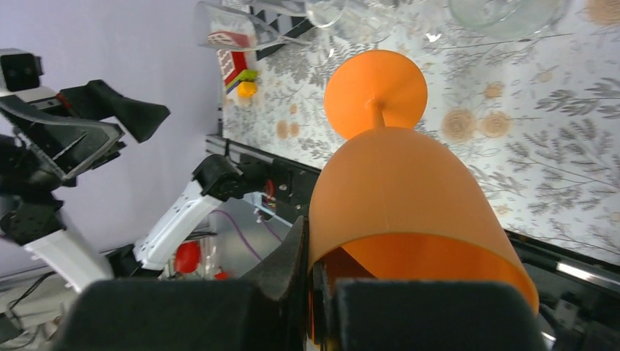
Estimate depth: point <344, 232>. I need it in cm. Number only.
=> 9.4
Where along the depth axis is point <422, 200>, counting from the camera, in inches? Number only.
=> 3.7
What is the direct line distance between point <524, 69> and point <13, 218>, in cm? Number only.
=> 64.2
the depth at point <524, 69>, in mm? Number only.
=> 327
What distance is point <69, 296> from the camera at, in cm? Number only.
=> 79.8
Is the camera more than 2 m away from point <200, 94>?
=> no
